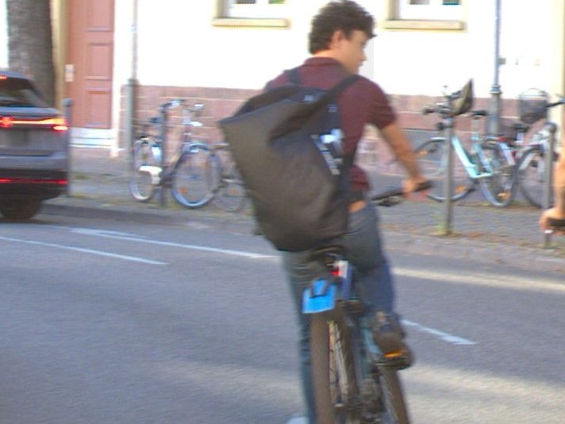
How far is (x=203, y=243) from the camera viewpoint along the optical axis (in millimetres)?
22870

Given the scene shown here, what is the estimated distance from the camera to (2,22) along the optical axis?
37489 millimetres

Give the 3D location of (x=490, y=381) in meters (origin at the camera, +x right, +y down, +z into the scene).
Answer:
(1.03, 0.84, 13.50)

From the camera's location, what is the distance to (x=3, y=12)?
37.5 meters

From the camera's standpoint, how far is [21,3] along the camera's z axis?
122 ft

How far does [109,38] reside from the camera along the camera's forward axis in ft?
122

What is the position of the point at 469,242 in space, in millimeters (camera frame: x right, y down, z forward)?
(1577, 257, 22977)

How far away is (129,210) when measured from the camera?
2781 cm

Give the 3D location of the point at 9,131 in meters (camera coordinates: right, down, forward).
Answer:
(-2.58, -0.76, 25.88)

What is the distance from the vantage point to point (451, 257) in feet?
71.8

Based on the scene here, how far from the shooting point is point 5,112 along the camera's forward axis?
25855mm

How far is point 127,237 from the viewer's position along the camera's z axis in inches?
932
